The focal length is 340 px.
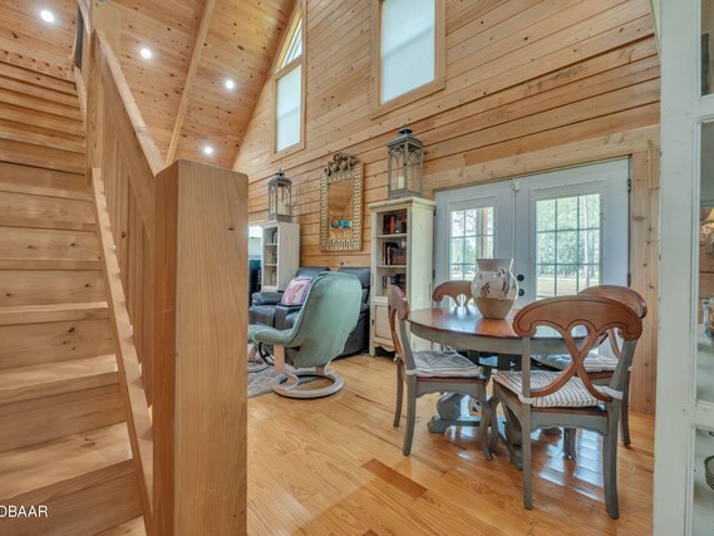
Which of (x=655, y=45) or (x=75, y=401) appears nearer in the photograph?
(x=75, y=401)

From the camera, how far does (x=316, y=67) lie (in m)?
5.18

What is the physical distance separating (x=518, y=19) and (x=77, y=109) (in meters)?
3.86

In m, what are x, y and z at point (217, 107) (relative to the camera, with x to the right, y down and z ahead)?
(-2.68, -3.07, 6.34)

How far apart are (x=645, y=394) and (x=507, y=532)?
71.9 inches

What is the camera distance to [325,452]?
191cm

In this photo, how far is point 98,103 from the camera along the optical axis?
1.77m

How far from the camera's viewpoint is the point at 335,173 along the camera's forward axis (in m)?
4.83

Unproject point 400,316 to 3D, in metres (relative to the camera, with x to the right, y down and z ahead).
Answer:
(0.25, 0.28, 1.92)

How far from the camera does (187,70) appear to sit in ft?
19.0

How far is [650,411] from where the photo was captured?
2.43 meters

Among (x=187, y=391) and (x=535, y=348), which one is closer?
(x=187, y=391)

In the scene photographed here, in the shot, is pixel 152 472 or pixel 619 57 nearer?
pixel 152 472

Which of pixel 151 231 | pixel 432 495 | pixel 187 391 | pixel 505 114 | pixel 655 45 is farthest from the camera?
pixel 505 114

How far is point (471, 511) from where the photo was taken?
4.87 feet

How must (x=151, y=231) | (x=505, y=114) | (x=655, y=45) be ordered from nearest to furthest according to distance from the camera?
(x=151, y=231) < (x=655, y=45) < (x=505, y=114)

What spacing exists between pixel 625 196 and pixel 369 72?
10.8 ft

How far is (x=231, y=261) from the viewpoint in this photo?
684 millimetres

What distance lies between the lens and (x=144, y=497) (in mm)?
840

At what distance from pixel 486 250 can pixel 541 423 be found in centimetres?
202

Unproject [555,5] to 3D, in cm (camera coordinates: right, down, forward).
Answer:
(167, -221, 288)

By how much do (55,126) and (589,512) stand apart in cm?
392

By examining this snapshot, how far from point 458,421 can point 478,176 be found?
2.27 meters
